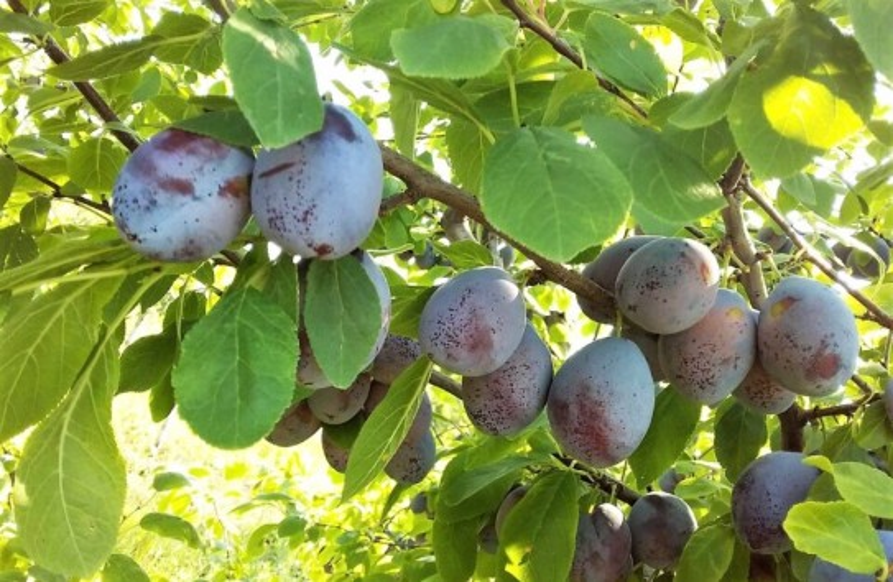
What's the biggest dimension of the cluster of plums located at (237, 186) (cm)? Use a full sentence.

Based on the photo, the length of the cluster of plums located at (237, 186) is estimated at 8.2 centimeters.

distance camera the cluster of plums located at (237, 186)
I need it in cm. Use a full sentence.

The cluster of plums located at (237, 186) lies at roughly 44.5 centimeters from the camera.

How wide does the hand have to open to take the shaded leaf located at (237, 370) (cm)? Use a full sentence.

The width of the shaded leaf located at (237, 370) is 3.6 centimeters.

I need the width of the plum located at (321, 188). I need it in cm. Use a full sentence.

To grasp the plum located at (321, 188), the gripper must open about 4.0 centimeters.

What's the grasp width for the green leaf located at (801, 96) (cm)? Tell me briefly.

The green leaf located at (801, 96) is roughly 3.7 centimeters across.

